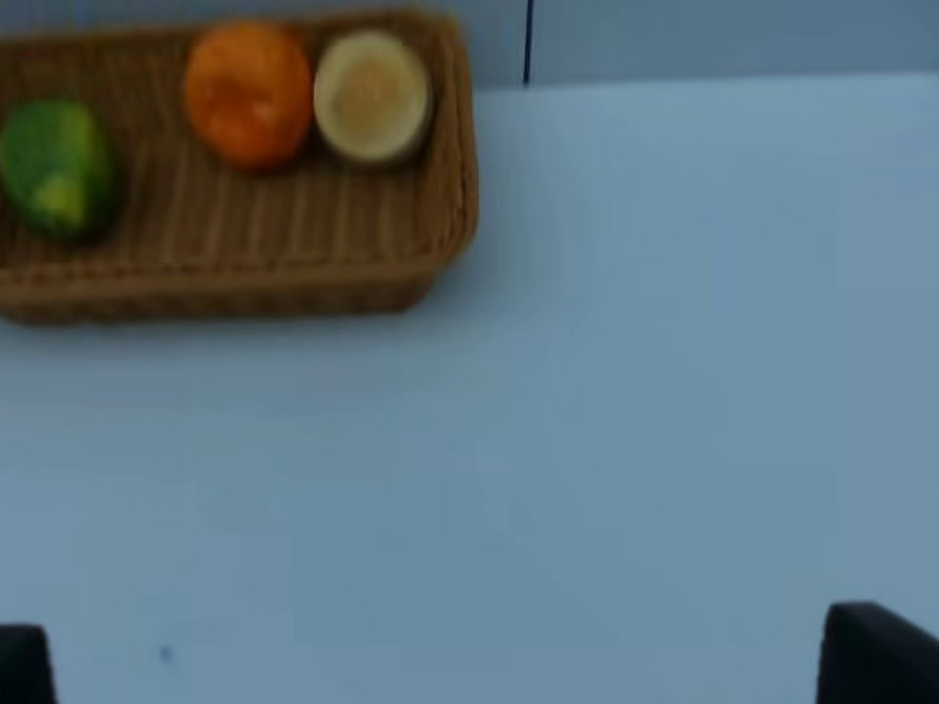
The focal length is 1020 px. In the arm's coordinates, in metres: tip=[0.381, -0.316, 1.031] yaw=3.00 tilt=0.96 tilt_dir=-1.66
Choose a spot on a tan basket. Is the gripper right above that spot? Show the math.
Tan basket: at (180, 296)
Spot straight below the gripper: below the image
Gap right in the image ≈ -0.139 m
Gap up in the image ≈ 0.293 m
Image right, in the arm's axes = (cos(yaw), sin(yaw)) = (cos(3.00), sin(3.00)) = (-0.990, 0.141)
Image up, in the arm's axes = (-sin(yaw), cos(yaw)) = (-0.141, -0.990)
Move = gap right × image right + gap up × image up = -0.139 × (-0.990, 0.141) + 0.293 × (-0.141, -0.990) = (0.096, -0.310) m
New position = tip + move = (0.381, -0.316) + (0.096, -0.310) = (0.477, -0.626) m
Length of the move = √(0.096² + (-0.310)²) = 0.325 m
Lined up (within 0.02 m)? 0.325 ≥ 0.02, so no
